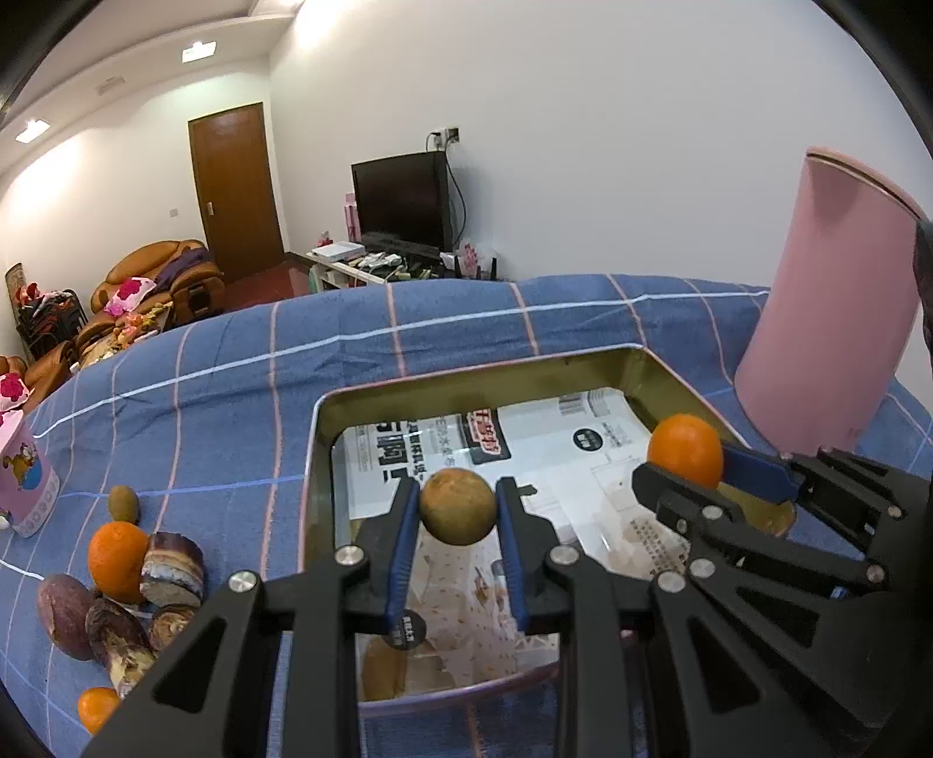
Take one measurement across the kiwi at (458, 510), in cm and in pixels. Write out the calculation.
Physical span ≈ 2.4 cm
Edge pixels: (458, 468), (458, 545)
Apparent span = 545 − 468 = 77 px
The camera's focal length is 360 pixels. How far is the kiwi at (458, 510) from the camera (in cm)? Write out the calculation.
Depth = focal length × physical span / apparent span = 360 × 2.4 / 77 = 11.2 cm
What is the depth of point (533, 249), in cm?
124.7
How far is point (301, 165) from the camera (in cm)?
255.3
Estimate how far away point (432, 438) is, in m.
0.21
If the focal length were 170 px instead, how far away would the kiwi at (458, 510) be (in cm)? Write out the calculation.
Depth = focal length × physical span / apparent span = 170 × 2.4 / 77 = 5.3 cm
